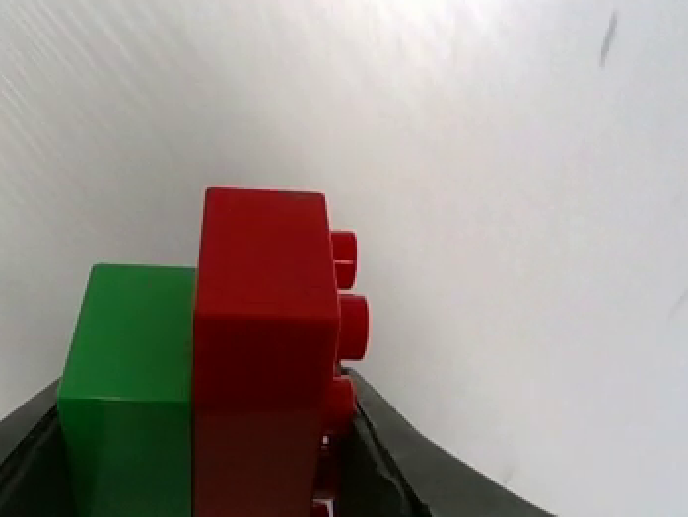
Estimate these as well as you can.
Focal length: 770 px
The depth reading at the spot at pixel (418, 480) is 3.6 inches.
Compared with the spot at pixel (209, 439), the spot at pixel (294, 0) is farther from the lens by 3.3 inches.
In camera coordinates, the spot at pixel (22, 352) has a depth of 8.3 inches.
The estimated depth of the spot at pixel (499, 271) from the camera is 8.5 inches.
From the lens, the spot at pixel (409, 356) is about 8.7 inches away.
